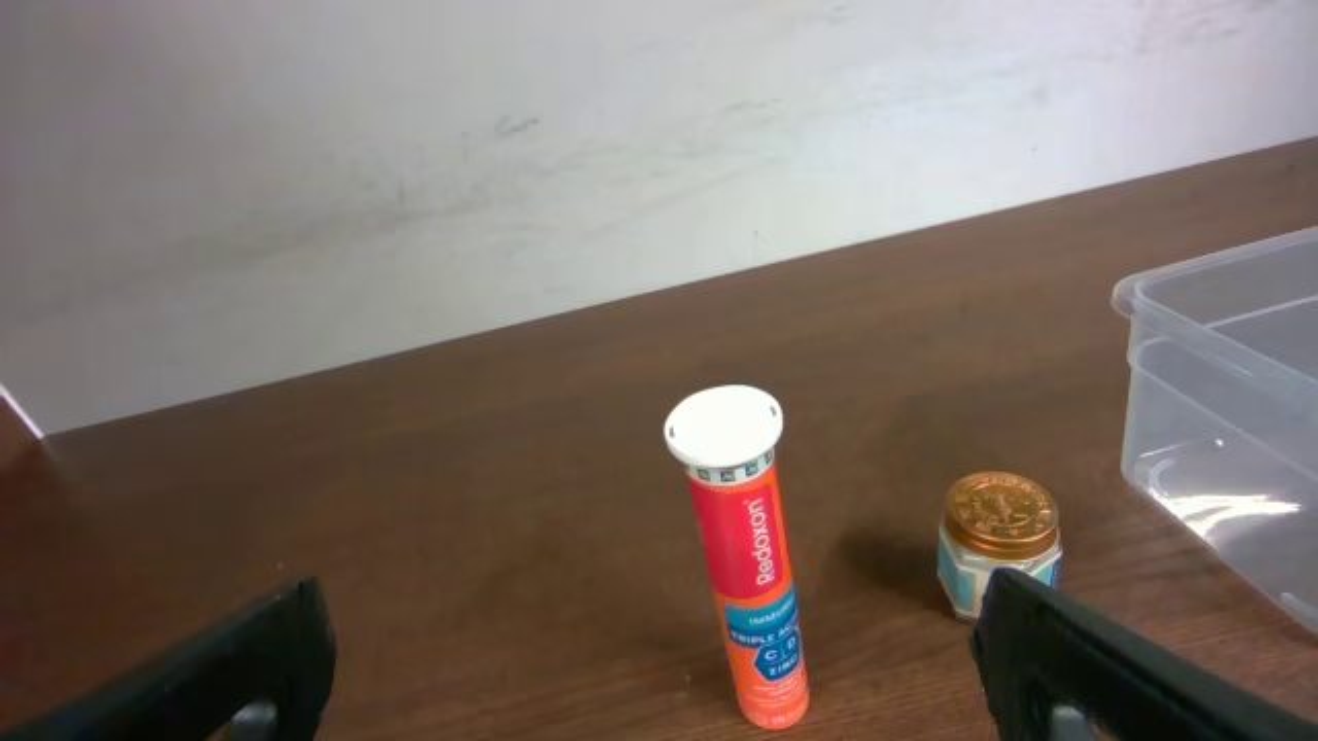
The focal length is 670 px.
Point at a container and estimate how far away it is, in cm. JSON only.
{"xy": [1220, 451], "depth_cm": 25.2}
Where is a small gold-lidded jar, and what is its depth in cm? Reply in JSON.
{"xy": [999, 532], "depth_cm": 23.9}
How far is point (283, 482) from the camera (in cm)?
47.2
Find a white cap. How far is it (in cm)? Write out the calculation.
Location: (725, 422)
Opposite edges: (666, 426), (781, 426)
Size in pixels = 781 − 666 = 115 px
True size ≈ 3.2 cm
Depth = focal length × true size ÷ size in pixels = 670 × 3.2 ÷ 115 = 18.6 cm
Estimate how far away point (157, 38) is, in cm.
48.8
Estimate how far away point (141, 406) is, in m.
0.624
